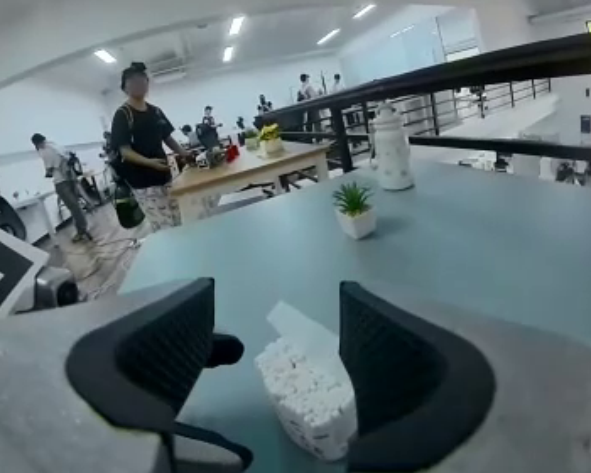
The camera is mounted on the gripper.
Q: The tub seen at 309,391 and the spot at 277,159: distance? (Use "missing" if it's out of view.)
A: 1.2 m.
